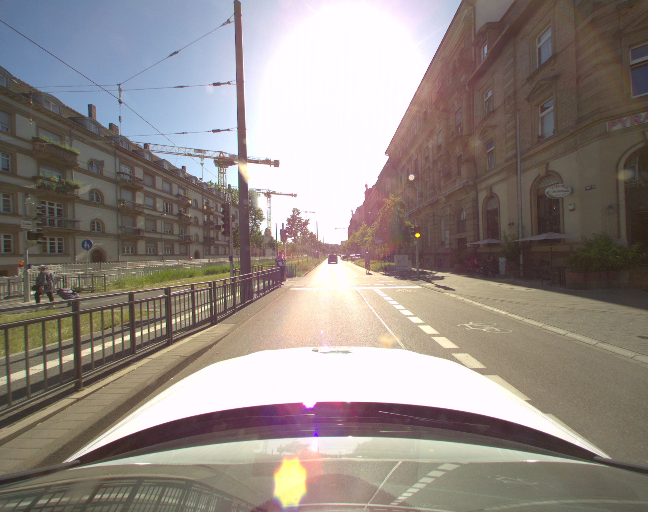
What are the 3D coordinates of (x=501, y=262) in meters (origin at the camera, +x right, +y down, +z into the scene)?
(10.01, 0.45, 14.00)

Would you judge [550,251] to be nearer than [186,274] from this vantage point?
Yes

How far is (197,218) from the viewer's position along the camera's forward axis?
4535 centimetres

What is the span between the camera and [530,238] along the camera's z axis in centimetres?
1117

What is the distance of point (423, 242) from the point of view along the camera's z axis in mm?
27712

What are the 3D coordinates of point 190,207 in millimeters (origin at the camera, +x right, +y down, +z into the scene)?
(-24663, -8286, 43405)

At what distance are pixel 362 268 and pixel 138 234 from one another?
29232 mm

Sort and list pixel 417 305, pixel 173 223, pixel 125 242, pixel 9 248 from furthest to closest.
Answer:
pixel 173 223 → pixel 125 242 → pixel 9 248 → pixel 417 305

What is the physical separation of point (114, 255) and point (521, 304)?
121ft

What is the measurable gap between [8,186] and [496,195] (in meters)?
35.8

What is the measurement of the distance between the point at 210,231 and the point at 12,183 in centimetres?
3101

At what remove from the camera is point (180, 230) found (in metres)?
40.6

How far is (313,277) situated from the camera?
1687 centimetres

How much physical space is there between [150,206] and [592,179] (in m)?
43.3

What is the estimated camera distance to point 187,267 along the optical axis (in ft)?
77.4

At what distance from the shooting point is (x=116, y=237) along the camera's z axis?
28439 mm

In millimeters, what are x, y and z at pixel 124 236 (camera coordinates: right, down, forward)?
(-24043, -2144, 28636)

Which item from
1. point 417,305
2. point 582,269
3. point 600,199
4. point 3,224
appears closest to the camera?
point 417,305

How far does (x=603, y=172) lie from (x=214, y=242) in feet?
180

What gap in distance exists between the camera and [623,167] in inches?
360

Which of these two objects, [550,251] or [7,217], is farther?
[7,217]

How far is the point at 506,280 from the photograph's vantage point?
461 inches

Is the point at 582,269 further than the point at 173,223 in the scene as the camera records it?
No
